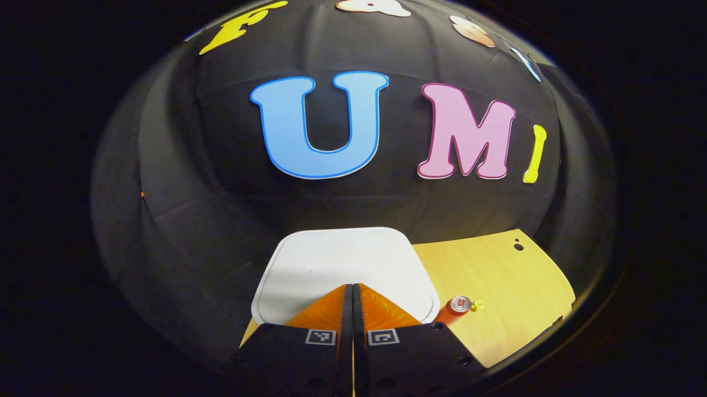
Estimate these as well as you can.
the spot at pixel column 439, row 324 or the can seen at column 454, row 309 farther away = can seen at column 454, row 309
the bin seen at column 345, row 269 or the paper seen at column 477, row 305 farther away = paper
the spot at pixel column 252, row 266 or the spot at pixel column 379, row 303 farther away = spot at pixel column 252, row 266
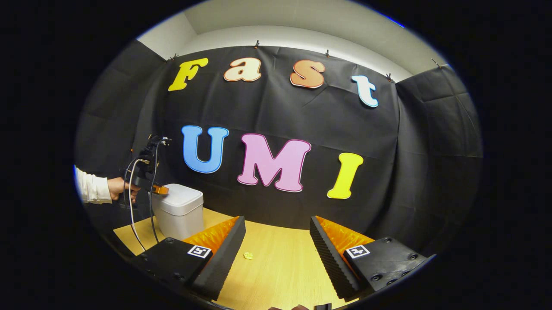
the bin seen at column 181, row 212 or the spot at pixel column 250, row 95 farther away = spot at pixel column 250, row 95
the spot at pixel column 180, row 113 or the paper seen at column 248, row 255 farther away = spot at pixel column 180, row 113
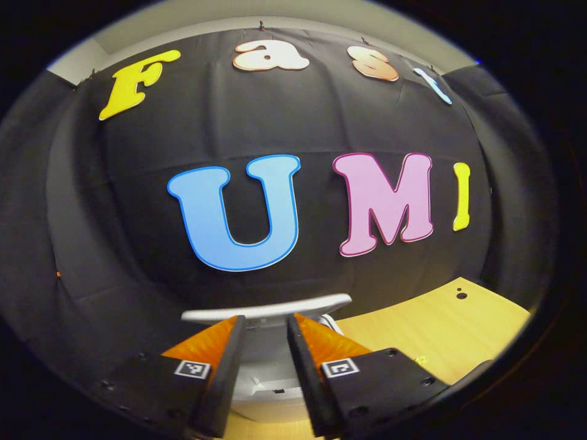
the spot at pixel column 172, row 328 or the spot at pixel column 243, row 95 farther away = spot at pixel column 172, row 328
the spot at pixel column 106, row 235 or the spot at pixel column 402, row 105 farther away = spot at pixel column 402, row 105
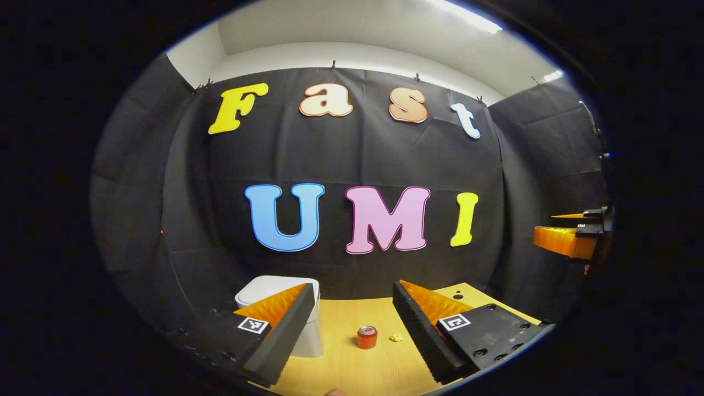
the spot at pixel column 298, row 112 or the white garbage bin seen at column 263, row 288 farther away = spot at pixel column 298, row 112
